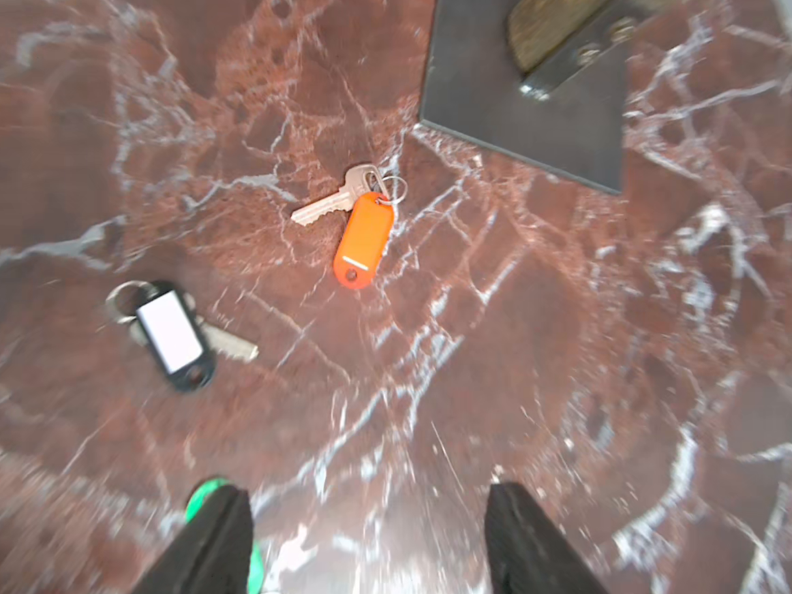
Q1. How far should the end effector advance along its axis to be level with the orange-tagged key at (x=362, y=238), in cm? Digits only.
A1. 14.9

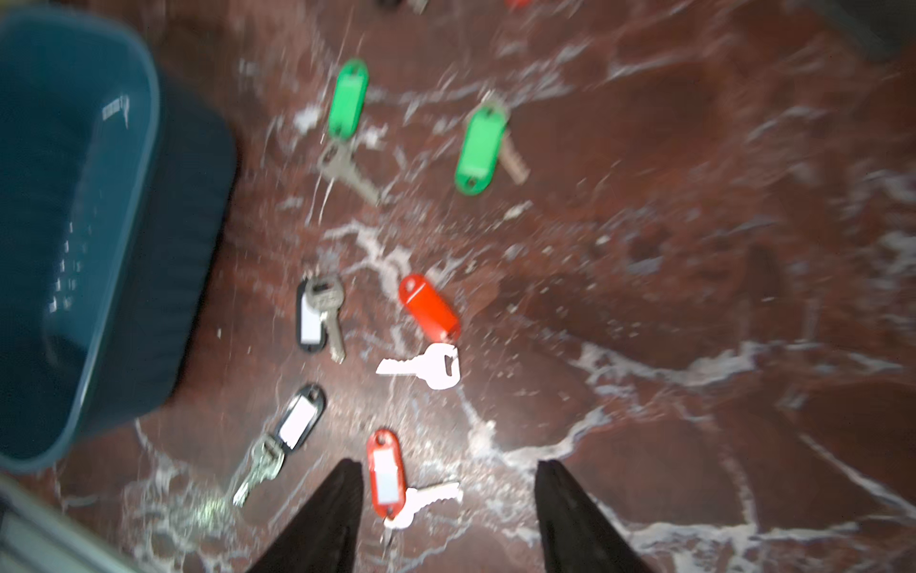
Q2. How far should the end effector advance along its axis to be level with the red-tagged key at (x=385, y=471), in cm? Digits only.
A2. 7.0

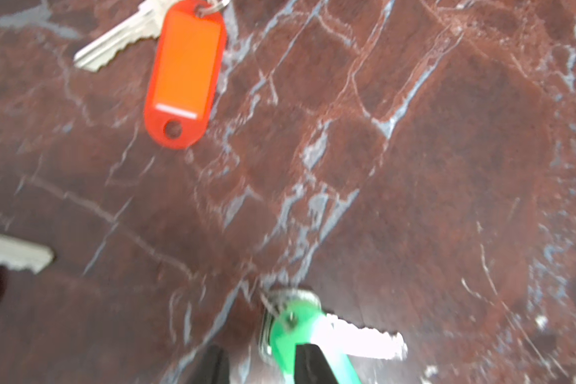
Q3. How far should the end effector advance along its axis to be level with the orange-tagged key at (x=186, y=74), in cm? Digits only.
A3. 5.6

